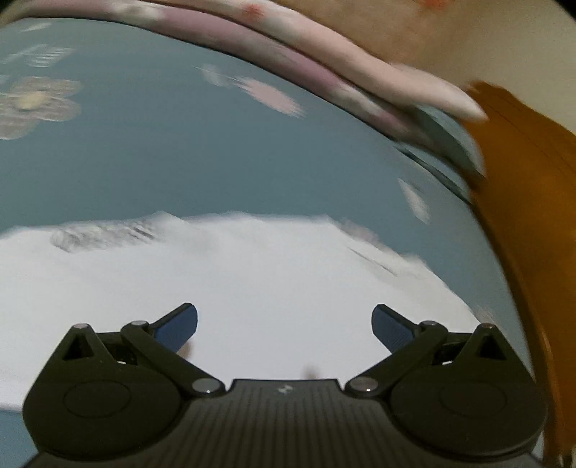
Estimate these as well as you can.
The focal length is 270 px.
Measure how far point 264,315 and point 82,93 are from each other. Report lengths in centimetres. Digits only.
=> 39.8
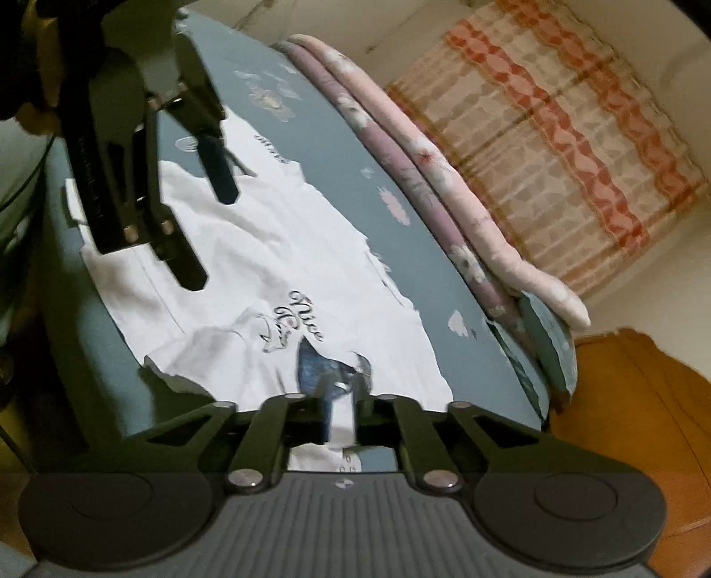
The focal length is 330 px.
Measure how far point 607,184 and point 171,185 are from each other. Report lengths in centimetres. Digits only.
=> 273.8
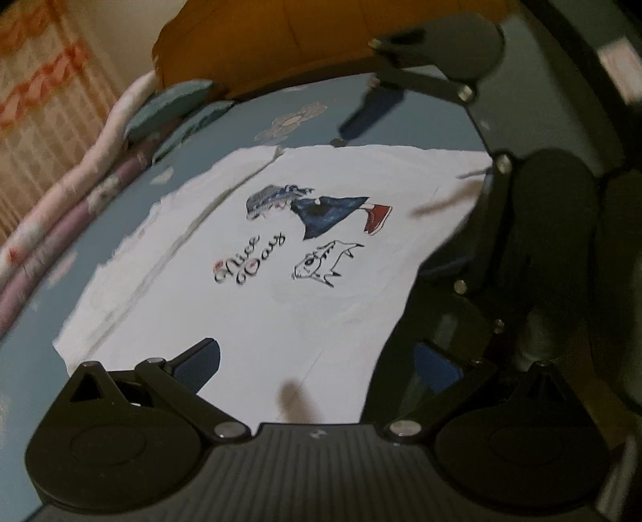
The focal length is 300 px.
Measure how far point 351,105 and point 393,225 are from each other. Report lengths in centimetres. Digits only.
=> 38.8
